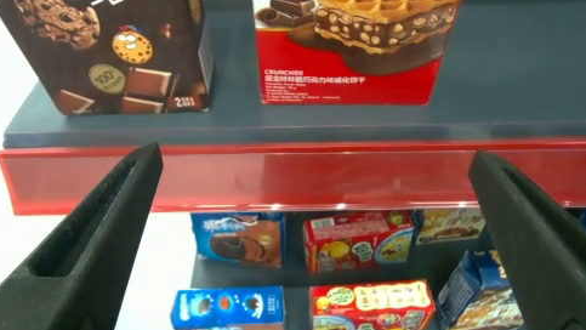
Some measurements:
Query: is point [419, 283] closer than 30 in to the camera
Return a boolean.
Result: True
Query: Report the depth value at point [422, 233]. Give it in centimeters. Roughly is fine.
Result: Approximately 56 cm.
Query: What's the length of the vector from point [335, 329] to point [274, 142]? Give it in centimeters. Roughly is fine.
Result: They're about 33 cm apart.
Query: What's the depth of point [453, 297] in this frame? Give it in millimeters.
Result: Roughly 455 mm.
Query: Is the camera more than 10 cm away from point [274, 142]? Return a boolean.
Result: True
